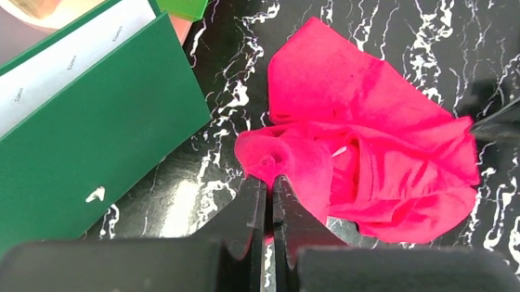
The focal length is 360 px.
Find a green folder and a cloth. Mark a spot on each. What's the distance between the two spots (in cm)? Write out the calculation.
Green folder: at (82, 113), depth ≈ 25.3 cm
Cloth: at (370, 155), depth ≈ 48.7 cm
Difference in the image plane ≈ 26.7 cm
Depth difference = 48.7 - 25.3 = 23.4 cm
Distance = √(difference in the image plane² + depth difference²) = √(26.7² + 23.4²) = 35.5 cm
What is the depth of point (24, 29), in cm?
44.7
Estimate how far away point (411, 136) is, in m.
0.531
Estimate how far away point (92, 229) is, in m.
0.504
